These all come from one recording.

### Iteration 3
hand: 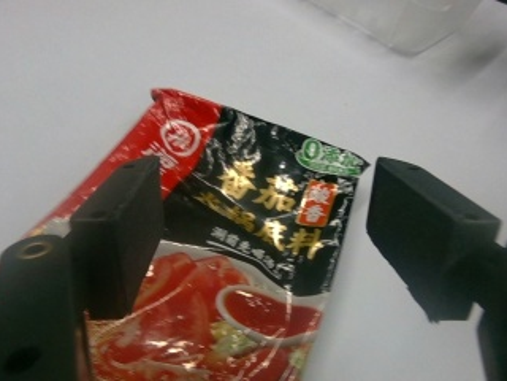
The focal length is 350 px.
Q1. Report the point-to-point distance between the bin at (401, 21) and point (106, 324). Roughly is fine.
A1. 14 in

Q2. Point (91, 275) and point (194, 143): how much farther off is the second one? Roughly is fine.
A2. 6 in

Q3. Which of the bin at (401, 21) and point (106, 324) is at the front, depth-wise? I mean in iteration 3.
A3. point (106, 324)


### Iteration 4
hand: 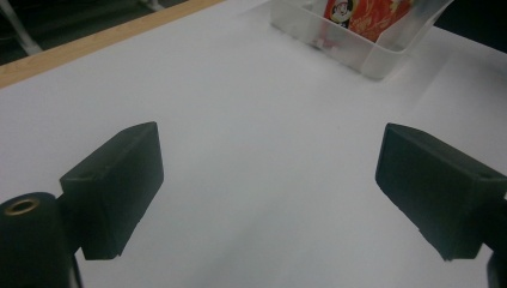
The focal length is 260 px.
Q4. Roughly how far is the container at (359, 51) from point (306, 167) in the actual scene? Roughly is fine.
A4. 8 in

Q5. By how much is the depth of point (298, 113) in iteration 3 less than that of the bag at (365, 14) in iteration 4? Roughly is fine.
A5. 5 in

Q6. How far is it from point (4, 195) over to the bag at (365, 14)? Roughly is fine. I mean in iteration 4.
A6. 19 in

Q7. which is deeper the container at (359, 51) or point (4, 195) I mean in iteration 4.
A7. the container at (359, 51)

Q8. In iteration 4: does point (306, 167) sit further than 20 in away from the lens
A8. no

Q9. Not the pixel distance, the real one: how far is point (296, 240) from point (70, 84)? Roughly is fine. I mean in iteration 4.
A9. 12 in

